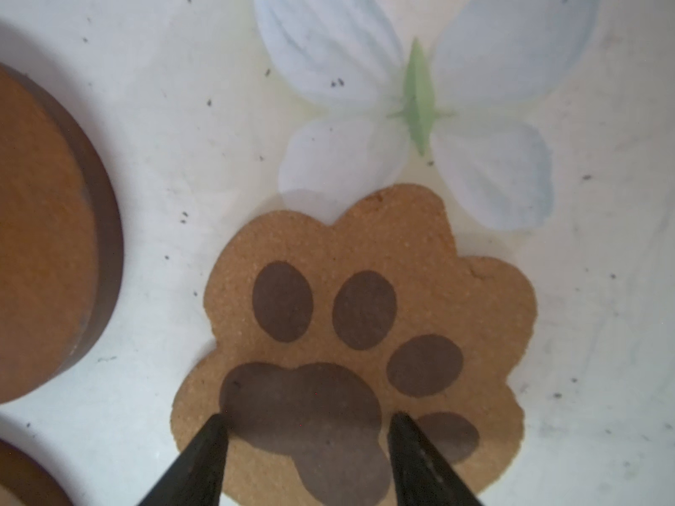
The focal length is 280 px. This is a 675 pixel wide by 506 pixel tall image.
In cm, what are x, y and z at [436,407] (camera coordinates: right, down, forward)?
(3.3, 4.9, 9.8)

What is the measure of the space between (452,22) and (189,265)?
109 millimetres

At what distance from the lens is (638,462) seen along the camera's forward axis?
0.361 ft

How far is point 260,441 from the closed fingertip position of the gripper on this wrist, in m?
0.02

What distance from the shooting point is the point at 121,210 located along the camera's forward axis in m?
0.09

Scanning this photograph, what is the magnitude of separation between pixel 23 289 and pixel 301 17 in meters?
0.12

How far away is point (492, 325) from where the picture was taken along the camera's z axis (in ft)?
0.32

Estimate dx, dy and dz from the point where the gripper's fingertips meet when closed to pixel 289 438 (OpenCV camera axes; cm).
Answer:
(-0.6, 0.6, 0.4)

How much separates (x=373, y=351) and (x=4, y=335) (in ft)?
0.40

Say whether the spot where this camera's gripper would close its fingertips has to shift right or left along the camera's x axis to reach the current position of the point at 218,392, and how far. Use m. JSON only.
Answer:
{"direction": "left", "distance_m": 0.030}

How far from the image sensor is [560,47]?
0.314 feet

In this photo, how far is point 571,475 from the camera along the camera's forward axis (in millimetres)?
109

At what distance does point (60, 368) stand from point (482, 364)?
139 millimetres

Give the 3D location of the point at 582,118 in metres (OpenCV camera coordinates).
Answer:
(0.074, -0.038, 0.098)

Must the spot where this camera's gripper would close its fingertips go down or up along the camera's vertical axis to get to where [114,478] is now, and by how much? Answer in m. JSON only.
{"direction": "down", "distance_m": 0.026}

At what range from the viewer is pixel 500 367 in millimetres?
98

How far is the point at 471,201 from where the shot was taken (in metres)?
0.10

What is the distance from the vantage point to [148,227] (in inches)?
3.57

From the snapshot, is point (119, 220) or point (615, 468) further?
point (615, 468)

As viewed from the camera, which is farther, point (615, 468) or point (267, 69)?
point (615, 468)

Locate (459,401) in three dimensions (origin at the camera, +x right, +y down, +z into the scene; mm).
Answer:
(40, 47, 98)

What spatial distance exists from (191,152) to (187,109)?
0.01 m

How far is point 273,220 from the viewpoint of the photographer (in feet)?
0.29

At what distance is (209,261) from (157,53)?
0.06 meters
